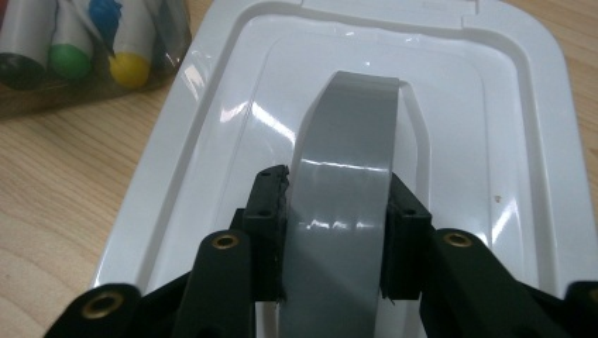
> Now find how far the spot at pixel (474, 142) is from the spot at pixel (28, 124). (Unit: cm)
19.8 cm
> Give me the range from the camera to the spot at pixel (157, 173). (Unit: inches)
4.3 in
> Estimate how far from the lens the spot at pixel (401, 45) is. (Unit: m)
0.156 m
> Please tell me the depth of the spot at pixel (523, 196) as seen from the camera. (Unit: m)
0.113 m
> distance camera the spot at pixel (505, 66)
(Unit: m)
0.151 m
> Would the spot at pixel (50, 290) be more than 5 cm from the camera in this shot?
yes
